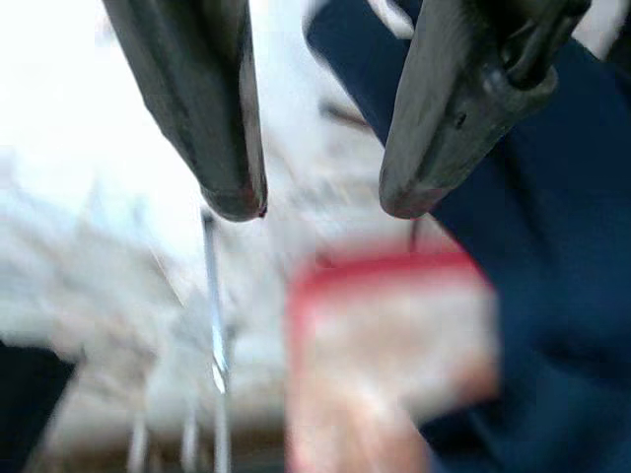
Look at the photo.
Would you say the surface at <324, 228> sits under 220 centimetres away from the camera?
yes
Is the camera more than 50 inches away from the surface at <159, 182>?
no
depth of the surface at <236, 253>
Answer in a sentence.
From the viewpoint of this photo, the surface at <236, 253> is 102.8 centimetres away.
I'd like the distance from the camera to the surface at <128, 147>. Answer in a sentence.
The distance from the camera to the surface at <128, 147> is 82.3 centimetres.
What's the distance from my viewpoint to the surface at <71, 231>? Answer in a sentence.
From the lens, the surface at <71, 231> is about 93.5 centimetres away.
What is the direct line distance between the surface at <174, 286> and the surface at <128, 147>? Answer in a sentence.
In the real scene, the surface at <174, 286> and the surface at <128, 147> are separated by 41.7 centimetres, point to point.
